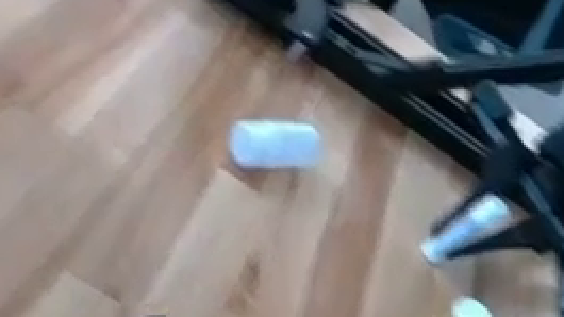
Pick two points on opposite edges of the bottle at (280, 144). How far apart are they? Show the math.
Actual span ≈ 6.9 cm
Edges: (230, 144), (320, 144)
Span in pixels = 320 − 230 = 90 px
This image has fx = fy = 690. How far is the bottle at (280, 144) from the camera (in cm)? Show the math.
Distance from the camera = focal length × actual span ÷ span in pixels = 690 × 6.9 ÷ 90 = 52.9 cm
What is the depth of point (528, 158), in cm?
53.8
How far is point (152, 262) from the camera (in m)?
0.408
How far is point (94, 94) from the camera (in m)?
0.467
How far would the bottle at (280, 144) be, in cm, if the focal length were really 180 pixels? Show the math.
Distance from the camera = focal length × actual span ÷ span in pixels = 180 × 6.9 ÷ 90 = 13.8 cm
